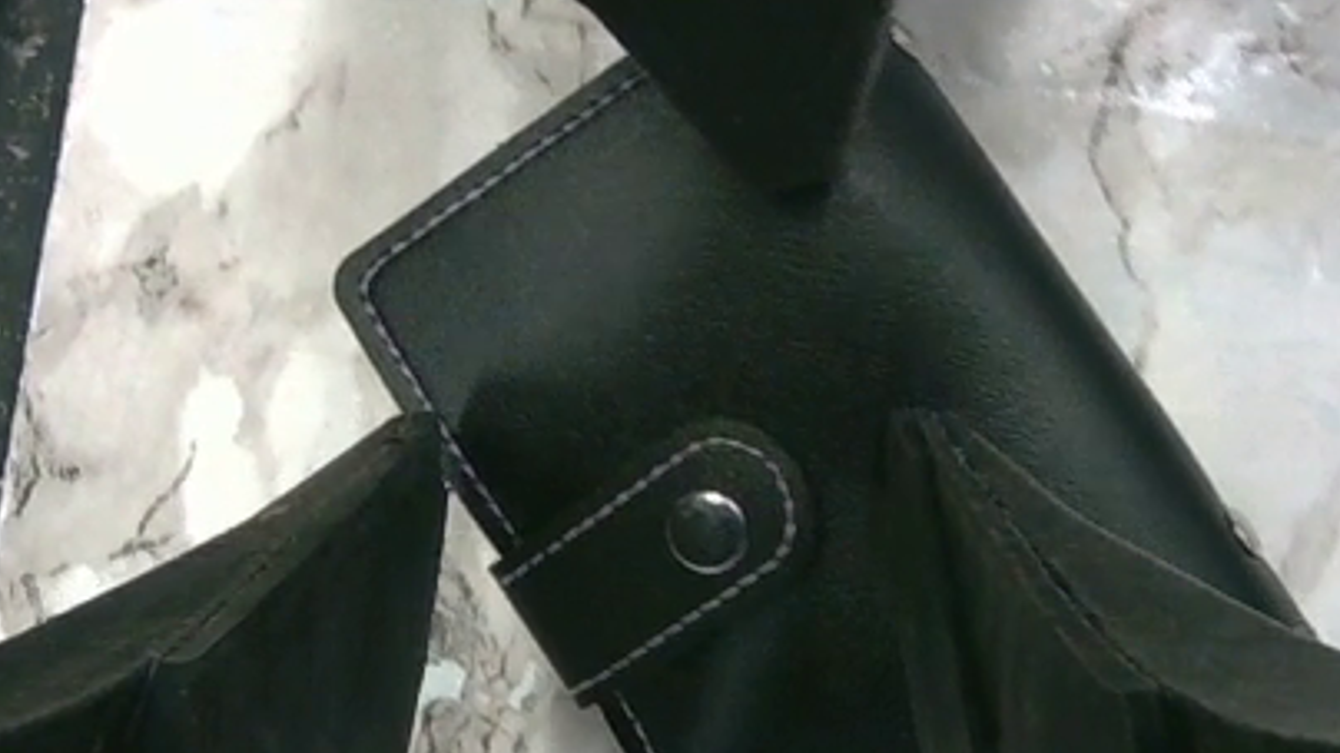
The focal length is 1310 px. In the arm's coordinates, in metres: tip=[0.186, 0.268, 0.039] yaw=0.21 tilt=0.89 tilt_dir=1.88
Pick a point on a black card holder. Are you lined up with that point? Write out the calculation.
Black card holder: pixel (661, 353)
Where the gripper would land if it went straight down: (673, 445)
Offset right in the picture ≈ -0.002 m
Offset up in the picture ≈ 0.011 m
Picture right, in the arm's axes = (cos(yaw), sin(yaw)) = (cos(0.21), sin(0.21)) = (0.978, 0.208)
Picture up, in the arm's axes = (-sin(yaw), cos(yaw)) = (-0.208, 0.978)
Move = offset right × picture right + offset up × picture up = -0.002 × (0.978, 0.208) + 0.011 × (-0.208, 0.978) = (-0.004, 0.010) m
Goal = tip + move = (0.186, 0.268) + (-0.004, 0.010) = (0.182, 0.278) m
Length of the move = √((-0.004)² + 0.010²) = 0.011 m
Lined up (within 0.02 m)? 0.011 < 0.02, so yes
